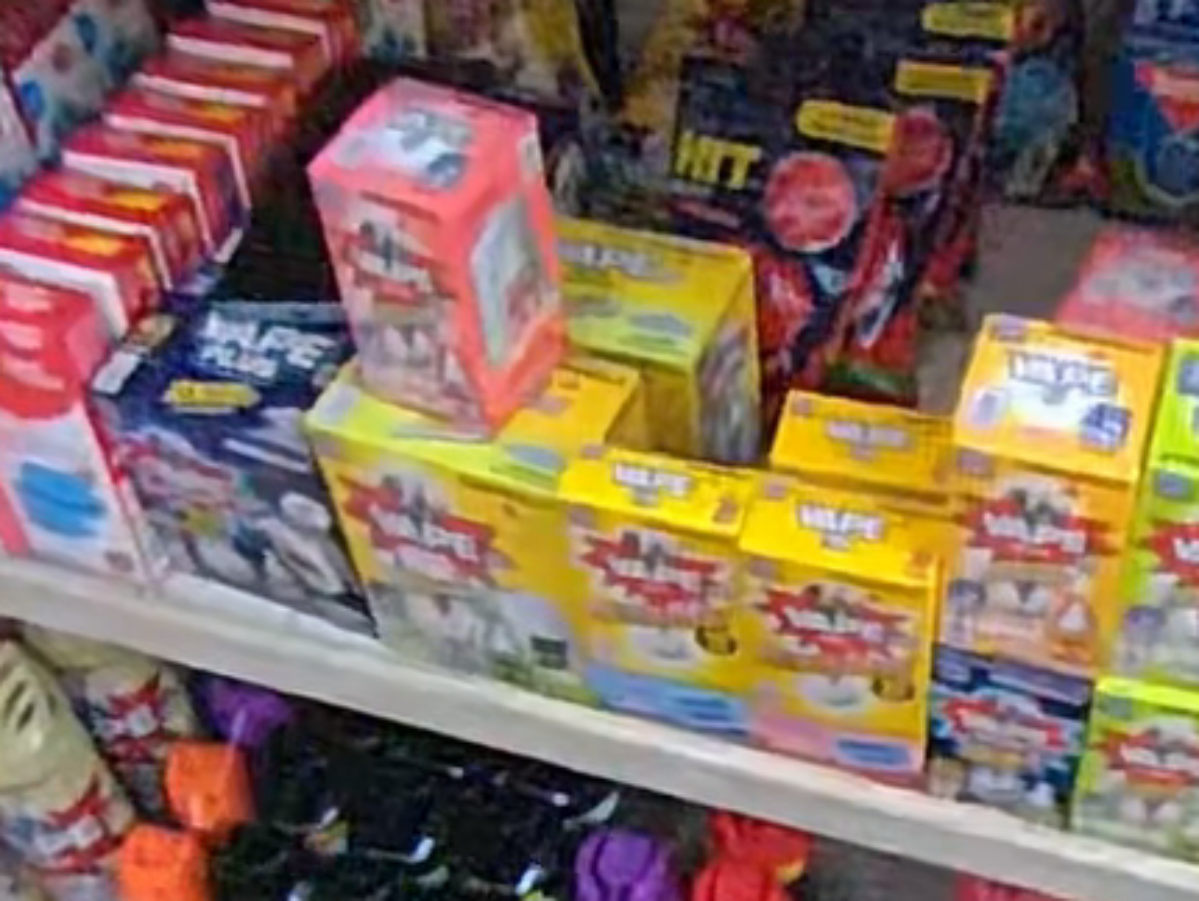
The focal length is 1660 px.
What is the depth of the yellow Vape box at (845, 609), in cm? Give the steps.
Endpoints: (845, 487), (845, 770)
True size ≈ 9.3 cm
Size in pixels = 770 - 487 = 283 px
Distance from the camera = focal length × true size / size in pixels = 1660 × 9.3 / 283 = 54.6 cm
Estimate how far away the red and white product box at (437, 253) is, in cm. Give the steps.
Endpoints: (407, 77), (478, 432)
True size ≈ 11.5 cm
Size in pixels = √((478 - 407)² + (432 - 77)²) = 362 px
Distance from the camera = focal length × true size / size in pixels = 1660 × 11.5 / 362 = 52.7 cm
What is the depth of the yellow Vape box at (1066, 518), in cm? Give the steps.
Endpoints: (1068, 328), (1002, 659)
True size ≈ 9.9 cm
Size in pixels = √((1068 - 1002)² + (659 - 328)²) = 338 px
Distance from the camera = focal length × true size / size in pixels = 1660 × 9.9 / 338 = 48.6 cm
